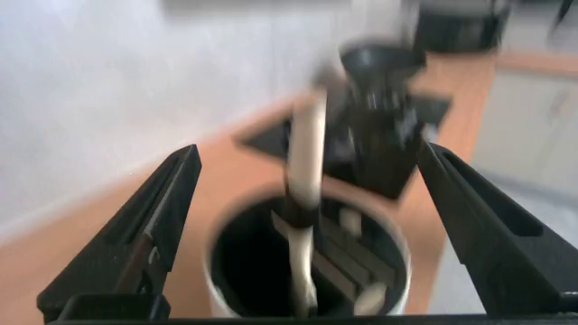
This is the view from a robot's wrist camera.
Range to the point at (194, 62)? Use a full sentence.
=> The range from the camera to the point at (194, 62) is 630 mm.
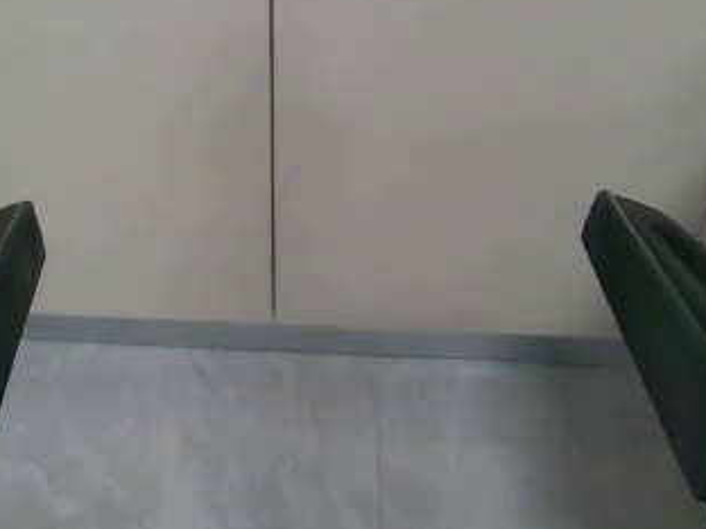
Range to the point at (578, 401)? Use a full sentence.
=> The range from the camera to the point at (578, 401) is 942 mm.
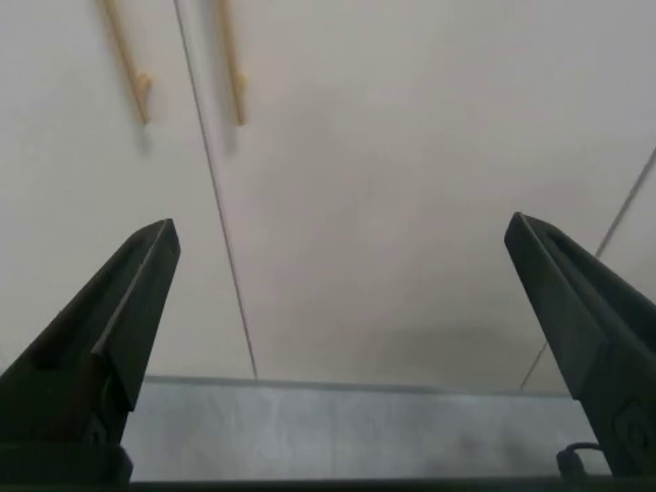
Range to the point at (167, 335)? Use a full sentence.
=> The range from the camera to the point at (167, 335) is 628 mm.
